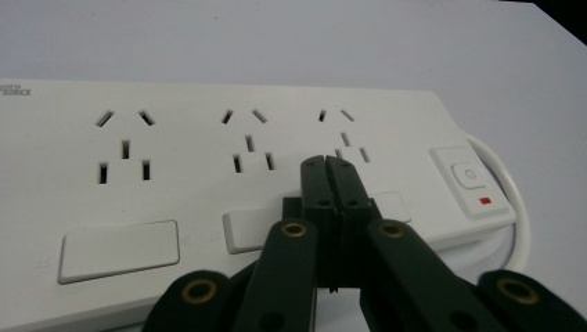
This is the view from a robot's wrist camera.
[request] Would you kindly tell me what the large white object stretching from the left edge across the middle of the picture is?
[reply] It is a white power strip with several sockets.
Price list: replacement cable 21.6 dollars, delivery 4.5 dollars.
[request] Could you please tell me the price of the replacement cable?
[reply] 21.6 dollars
[request] Looking at this photo, is pixel (427, 307) farther from the camera than the power switch seen at (468, 174)? Format: JSON
[reply] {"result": false}
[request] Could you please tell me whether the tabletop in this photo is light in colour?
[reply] Yes, the tabletop is a pale, light colour.
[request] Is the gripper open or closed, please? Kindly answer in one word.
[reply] Closed
